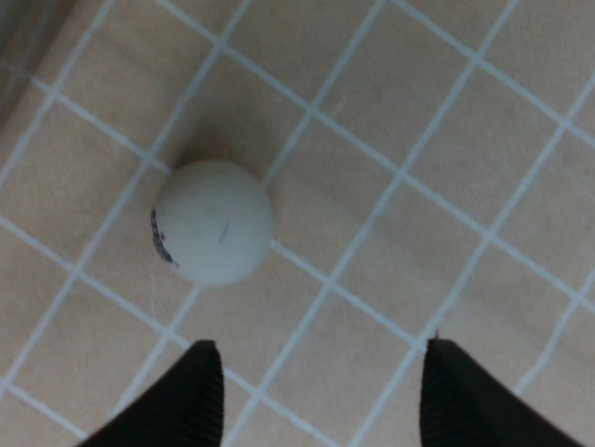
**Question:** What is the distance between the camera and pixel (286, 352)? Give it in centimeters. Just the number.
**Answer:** 21.5

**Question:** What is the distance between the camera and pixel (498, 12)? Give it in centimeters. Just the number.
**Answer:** 21.8

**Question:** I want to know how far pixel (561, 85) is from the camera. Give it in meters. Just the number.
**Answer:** 0.218

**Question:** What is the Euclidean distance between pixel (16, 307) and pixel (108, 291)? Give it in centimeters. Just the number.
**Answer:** 3.3

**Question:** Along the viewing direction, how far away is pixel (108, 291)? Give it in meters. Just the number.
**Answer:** 0.215

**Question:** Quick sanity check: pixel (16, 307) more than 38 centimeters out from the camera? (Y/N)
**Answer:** N

